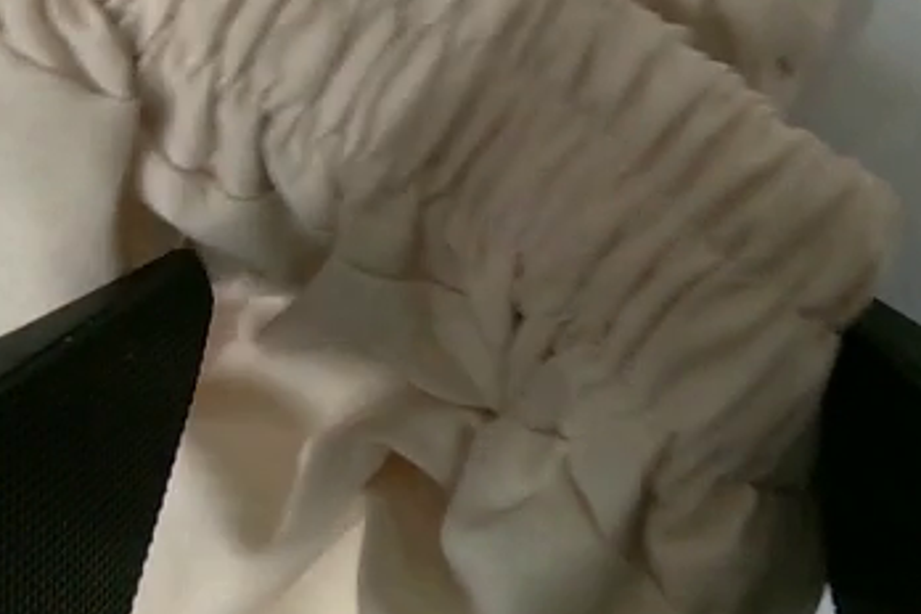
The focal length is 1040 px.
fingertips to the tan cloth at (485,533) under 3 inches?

Yes.

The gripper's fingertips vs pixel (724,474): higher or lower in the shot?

Higher.

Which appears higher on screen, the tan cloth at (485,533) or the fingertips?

The fingertips.

